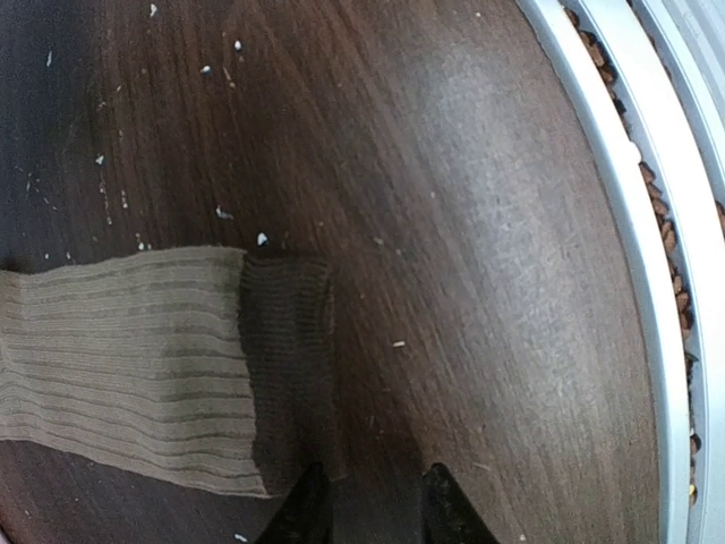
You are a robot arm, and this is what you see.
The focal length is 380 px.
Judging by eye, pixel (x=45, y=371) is 12cm from the camera.
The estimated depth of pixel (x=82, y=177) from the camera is 11cm.
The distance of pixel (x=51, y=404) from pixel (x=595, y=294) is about 21cm.
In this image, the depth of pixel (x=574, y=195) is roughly 10cm.
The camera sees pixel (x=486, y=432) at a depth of 11cm.
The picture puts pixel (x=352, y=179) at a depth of 10cm.
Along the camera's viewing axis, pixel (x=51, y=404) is 12cm out.
